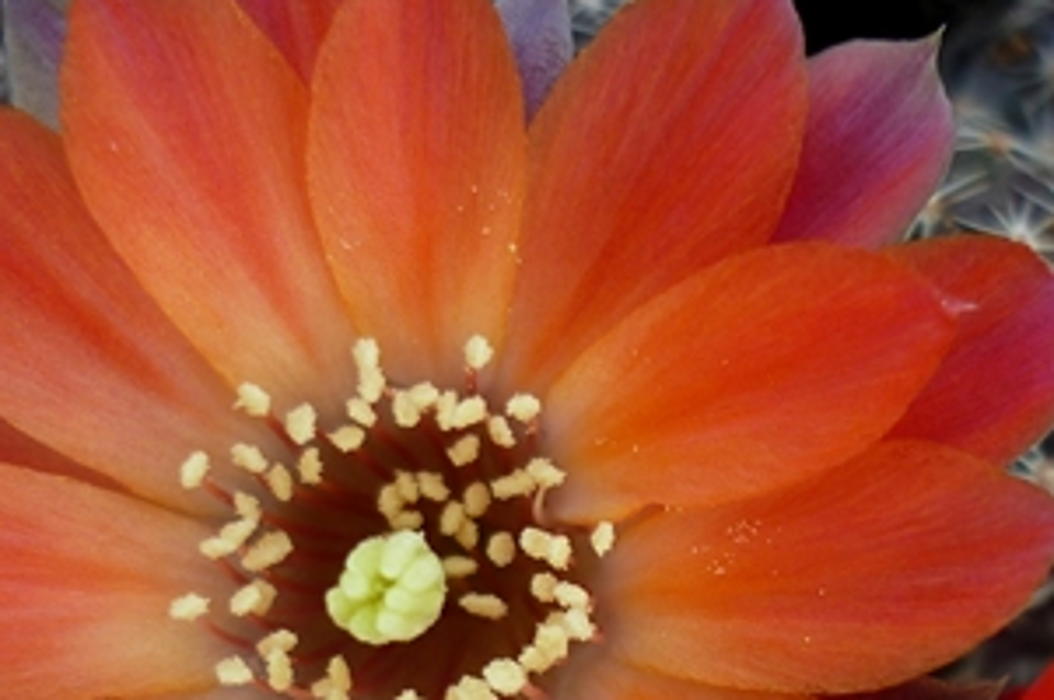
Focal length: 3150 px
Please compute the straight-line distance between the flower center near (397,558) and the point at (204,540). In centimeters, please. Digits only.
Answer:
0.6
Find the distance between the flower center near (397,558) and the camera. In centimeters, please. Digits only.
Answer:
10.2
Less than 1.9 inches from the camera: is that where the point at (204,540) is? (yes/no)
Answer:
No
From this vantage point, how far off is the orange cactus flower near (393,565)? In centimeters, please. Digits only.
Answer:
10.2
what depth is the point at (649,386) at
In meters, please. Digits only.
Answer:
0.097
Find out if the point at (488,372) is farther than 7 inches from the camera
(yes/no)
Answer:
No
